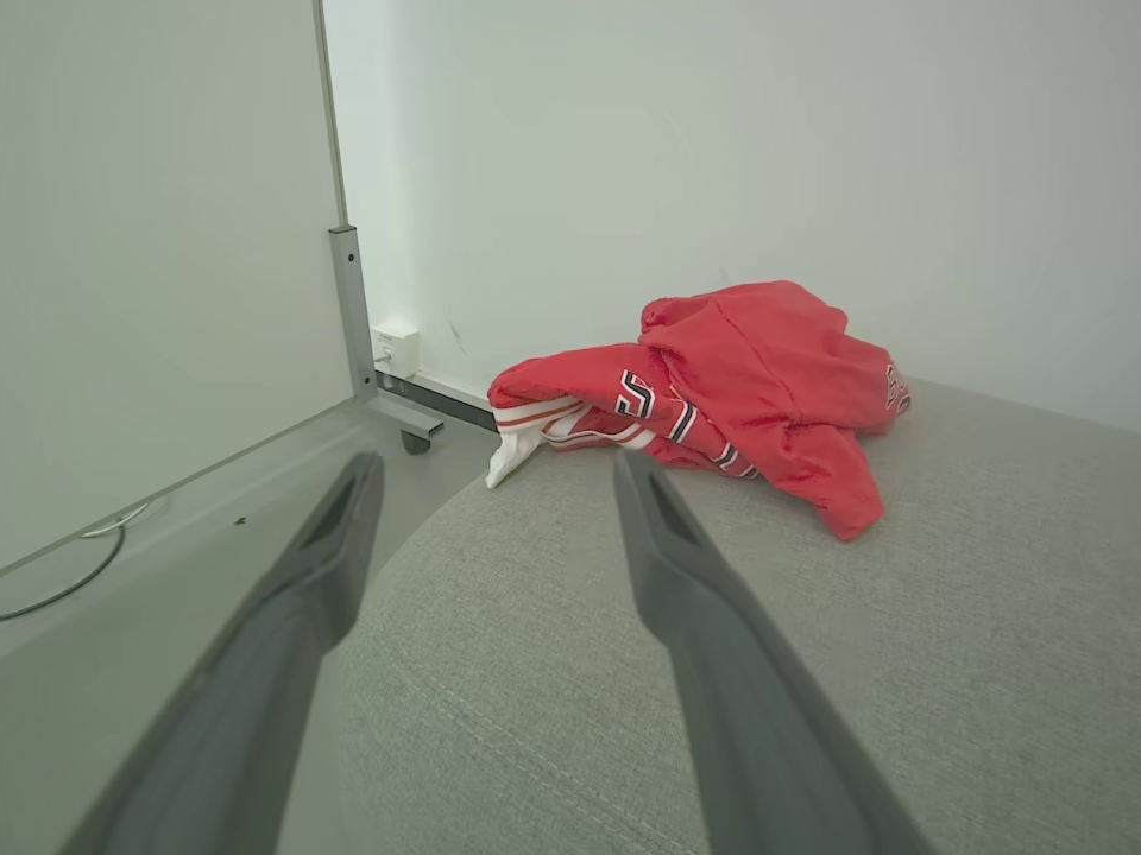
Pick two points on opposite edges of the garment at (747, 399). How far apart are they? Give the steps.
Real size ≈ 24.5 cm
Edge pixels: (517, 365), (891, 421)
Size in the image = sqrt((891 - 517)^2 + (421 - 365)^2) = 378 px
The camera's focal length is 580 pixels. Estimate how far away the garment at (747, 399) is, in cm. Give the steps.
Depth = focal length * real size / size in the image = 580 * 24.5 / 378 = 37.6 cm
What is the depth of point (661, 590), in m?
0.085
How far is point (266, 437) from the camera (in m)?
0.926
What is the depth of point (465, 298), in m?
0.987
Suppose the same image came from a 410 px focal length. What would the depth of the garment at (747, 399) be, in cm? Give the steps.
Depth = focal length * real size / size in the image = 410 * 24.5 / 378 = 26.6 cm
